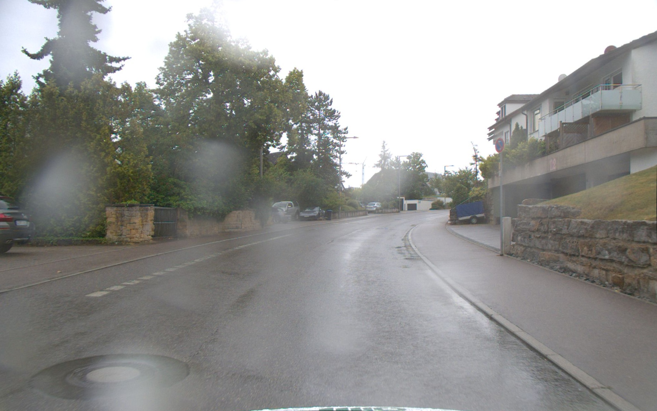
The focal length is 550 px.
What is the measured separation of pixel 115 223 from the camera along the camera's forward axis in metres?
18.7

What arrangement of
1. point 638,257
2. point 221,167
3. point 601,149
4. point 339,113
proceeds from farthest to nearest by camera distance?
1. point 339,113
2. point 221,167
3. point 601,149
4. point 638,257

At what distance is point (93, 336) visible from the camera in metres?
6.33

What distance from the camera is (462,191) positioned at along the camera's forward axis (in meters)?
47.3

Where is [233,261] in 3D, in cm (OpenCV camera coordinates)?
(-265, 149, 1467)

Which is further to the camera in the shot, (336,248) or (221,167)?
(221,167)

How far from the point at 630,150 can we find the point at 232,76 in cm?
1656

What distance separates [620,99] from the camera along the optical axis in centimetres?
2641

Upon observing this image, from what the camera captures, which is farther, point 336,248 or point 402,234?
point 402,234

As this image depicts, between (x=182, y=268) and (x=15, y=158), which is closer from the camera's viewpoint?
(x=182, y=268)

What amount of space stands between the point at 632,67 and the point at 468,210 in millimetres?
18651

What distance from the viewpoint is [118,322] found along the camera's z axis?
7.01 metres

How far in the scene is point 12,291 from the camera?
8954 mm

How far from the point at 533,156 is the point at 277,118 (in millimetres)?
13975

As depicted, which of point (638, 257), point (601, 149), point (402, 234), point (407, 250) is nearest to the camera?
point (638, 257)

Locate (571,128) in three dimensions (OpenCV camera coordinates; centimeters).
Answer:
(1180, -348, 2739)

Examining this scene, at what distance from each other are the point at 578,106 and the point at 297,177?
33.8 metres

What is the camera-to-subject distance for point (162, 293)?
9.24 meters

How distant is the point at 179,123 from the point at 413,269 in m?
17.2

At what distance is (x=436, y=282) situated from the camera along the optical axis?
37.2 feet

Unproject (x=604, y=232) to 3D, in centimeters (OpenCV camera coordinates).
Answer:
(519, 56, 1061)

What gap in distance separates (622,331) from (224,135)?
23.6 meters

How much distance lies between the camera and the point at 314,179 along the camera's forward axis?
57.2m
